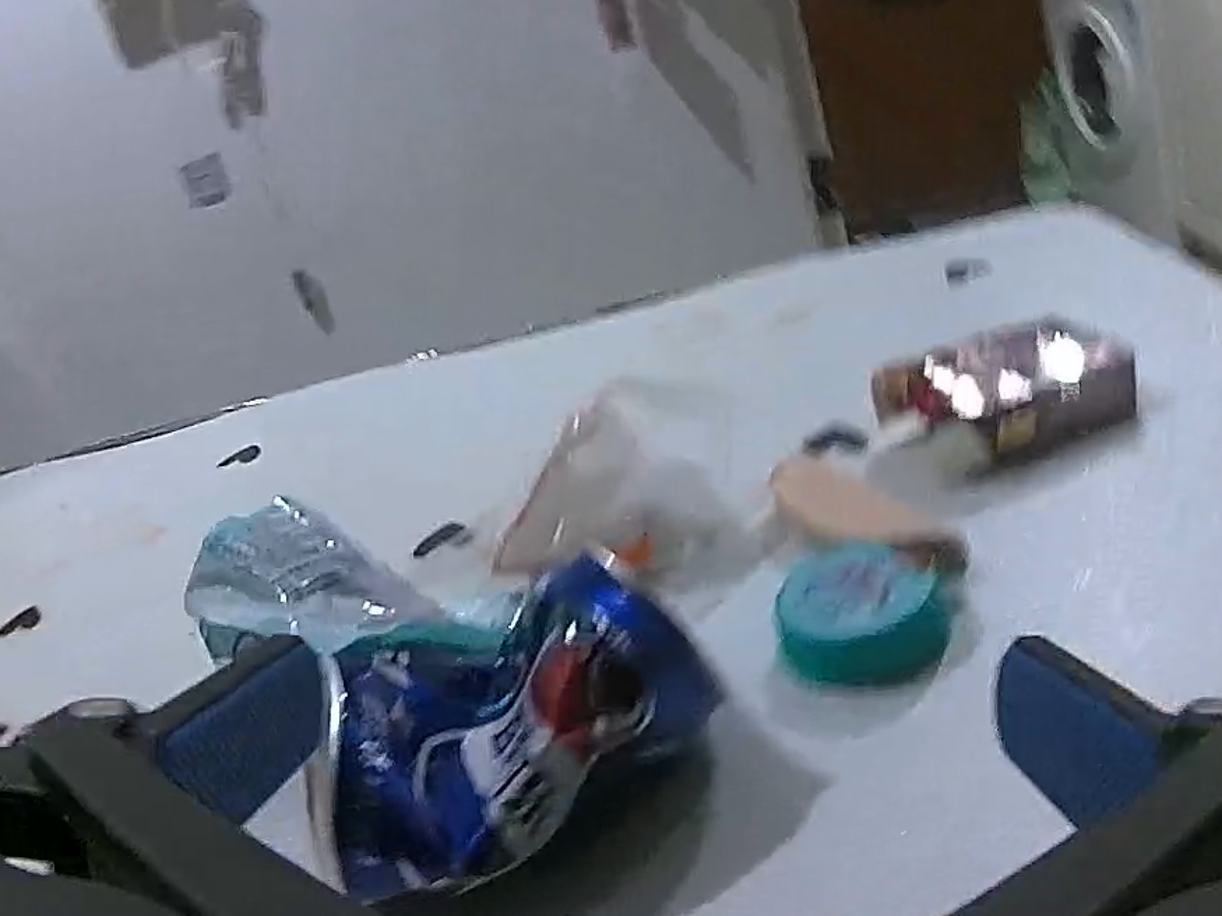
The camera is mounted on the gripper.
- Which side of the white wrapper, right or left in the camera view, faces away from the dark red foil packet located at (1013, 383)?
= left
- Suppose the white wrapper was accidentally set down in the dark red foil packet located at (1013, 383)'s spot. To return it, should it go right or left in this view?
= left
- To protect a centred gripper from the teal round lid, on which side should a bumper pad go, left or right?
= right
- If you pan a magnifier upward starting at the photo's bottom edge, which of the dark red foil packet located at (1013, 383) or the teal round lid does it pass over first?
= the teal round lid
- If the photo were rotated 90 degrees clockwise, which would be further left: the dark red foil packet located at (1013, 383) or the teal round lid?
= the teal round lid
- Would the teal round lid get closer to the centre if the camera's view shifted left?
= no
